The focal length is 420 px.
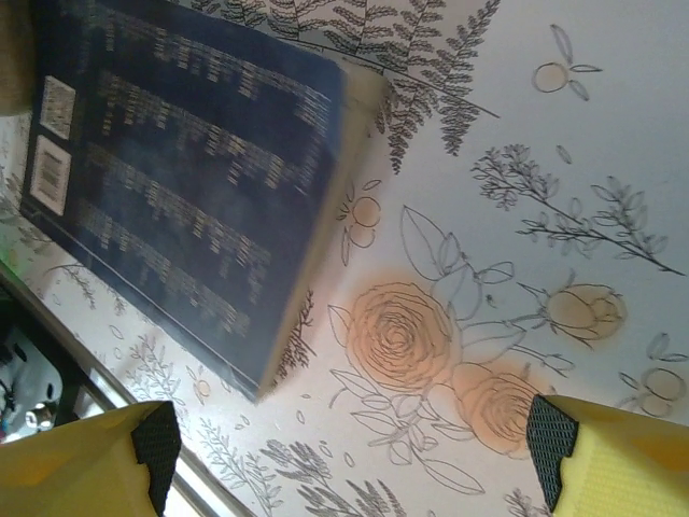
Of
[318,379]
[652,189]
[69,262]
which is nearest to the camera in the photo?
[652,189]

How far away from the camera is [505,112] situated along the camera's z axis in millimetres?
121

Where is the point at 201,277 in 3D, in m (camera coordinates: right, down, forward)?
(-0.060, 0.008, 0.173)

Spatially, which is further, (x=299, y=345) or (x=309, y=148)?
(x=299, y=345)

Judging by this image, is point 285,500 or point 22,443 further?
point 285,500

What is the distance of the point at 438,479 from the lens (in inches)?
5.58

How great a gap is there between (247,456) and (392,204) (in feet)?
0.418

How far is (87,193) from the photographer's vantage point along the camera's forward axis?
20.4 cm

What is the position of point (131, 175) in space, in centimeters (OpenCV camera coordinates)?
(-9.6, -3.7, 18.5)

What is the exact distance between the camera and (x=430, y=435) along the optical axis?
0.465ft

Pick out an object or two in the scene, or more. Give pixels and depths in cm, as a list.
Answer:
- floral tablecloth (538, 194): 11.9 cm
- rail (54, 334): 24.7 cm

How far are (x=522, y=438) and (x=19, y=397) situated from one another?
0.959ft

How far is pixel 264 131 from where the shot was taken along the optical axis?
0.486 ft

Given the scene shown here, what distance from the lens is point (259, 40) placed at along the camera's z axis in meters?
0.143

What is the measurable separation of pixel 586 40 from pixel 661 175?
40mm

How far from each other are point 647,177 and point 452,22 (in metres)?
0.070

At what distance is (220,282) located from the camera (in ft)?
0.553

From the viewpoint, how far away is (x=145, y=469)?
0.080 m
